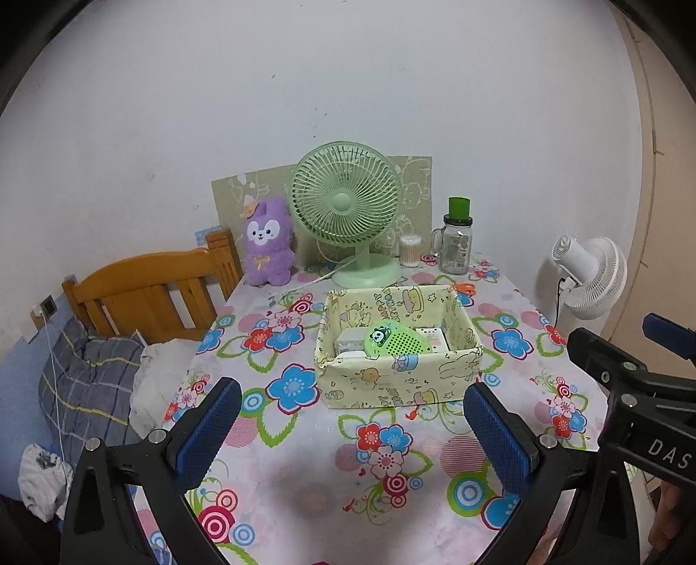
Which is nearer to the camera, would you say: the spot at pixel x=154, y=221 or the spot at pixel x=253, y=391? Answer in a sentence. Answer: Looking at the spot at pixel x=154, y=221 and the spot at pixel x=253, y=391, the camera sits closer to the spot at pixel x=253, y=391.
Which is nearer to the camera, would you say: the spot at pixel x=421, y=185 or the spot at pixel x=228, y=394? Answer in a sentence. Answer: Looking at the spot at pixel x=421, y=185 and the spot at pixel x=228, y=394, the camera sits closer to the spot at pixel x=228, y=394.
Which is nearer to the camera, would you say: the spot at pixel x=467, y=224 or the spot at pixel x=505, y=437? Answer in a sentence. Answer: Looking at the spot at pixel x=467, y=224 and the spot at pixel x=505, y=437, the camera sits closer to the spot at pixel x=505, y=437.
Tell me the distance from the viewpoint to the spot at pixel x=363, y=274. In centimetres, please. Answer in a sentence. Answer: The camera sees the spot at pixel x=363, y=274 at a depth of 62.6cm.
